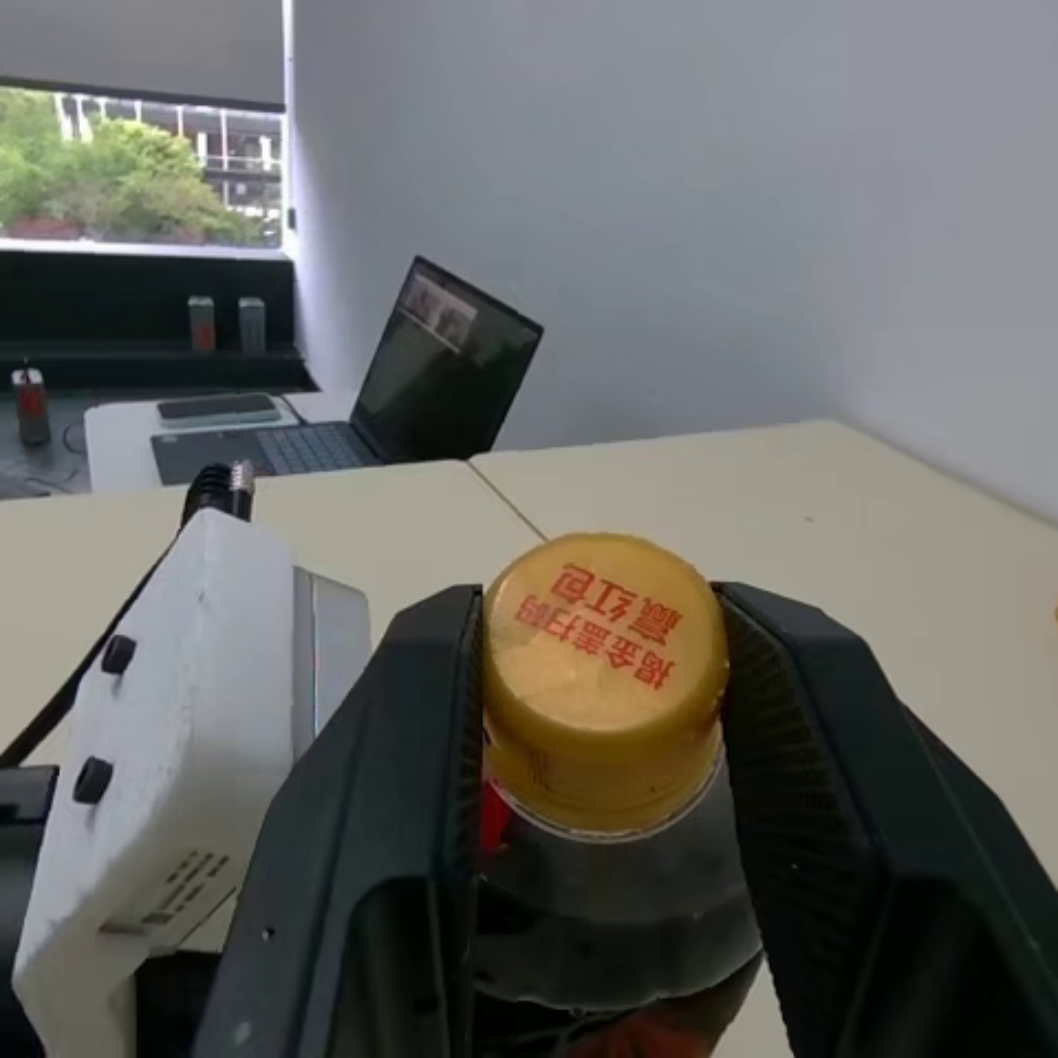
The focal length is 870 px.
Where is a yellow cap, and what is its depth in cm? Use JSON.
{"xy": [602, 627], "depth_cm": 9.0}
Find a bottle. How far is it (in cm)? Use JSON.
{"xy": [613, 893], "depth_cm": 9.5}
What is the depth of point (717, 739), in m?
0.094
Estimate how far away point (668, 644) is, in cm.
8.8
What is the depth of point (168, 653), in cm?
10.0
